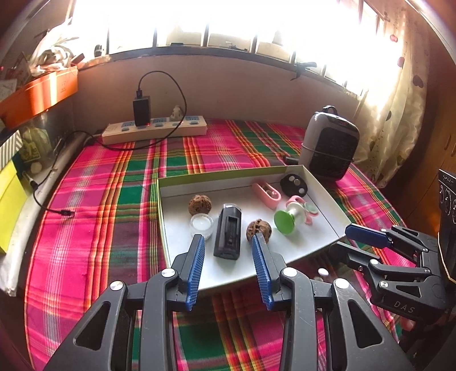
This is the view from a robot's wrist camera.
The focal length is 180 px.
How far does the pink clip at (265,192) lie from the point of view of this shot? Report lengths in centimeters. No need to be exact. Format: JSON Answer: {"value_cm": 25}
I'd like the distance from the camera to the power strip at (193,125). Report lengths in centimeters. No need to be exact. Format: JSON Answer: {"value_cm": 38}
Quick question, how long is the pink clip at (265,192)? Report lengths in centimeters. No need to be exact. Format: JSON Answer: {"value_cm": 4}
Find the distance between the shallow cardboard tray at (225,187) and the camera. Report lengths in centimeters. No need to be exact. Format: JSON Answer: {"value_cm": 26}
